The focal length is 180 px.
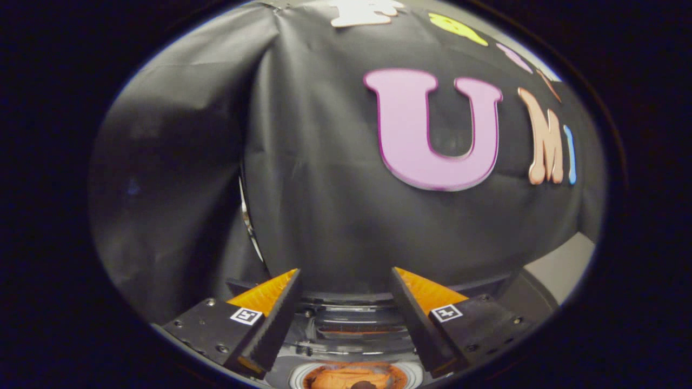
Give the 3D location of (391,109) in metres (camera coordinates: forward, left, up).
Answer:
(0.306, -0.082, 0.212)

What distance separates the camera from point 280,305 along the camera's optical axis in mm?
85

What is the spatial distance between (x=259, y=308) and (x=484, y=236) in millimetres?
472

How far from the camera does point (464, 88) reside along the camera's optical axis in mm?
242

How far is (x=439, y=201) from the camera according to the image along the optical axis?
0.34m

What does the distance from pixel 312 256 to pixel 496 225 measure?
1.516 ft

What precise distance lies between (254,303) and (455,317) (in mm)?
115

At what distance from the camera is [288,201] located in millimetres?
336

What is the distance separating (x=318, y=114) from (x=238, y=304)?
1.253ft

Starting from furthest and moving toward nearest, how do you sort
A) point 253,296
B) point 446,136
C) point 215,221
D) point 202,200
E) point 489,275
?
point 489,275
point 446,136
point 215,221
point 202,200
point 253,296

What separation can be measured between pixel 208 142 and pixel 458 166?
47.6 centimetres

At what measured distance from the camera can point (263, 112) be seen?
0.873 feet

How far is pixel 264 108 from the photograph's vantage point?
264mm

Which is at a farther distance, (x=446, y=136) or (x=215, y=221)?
(x=446, y=136)

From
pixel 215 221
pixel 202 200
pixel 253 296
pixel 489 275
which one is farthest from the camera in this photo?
pixel 489 275

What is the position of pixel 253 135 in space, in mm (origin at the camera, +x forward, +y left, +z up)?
(278, 186, 144)

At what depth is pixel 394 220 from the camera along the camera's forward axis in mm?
367

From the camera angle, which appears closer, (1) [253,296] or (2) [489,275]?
(1) [253,296]

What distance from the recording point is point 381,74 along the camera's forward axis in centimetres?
27.7

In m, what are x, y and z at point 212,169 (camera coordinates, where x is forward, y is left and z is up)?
(0.237, 0.244, 0.064)

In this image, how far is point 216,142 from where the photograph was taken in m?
0.23

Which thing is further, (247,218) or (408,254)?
(408,254)

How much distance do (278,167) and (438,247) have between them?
1.302 feet
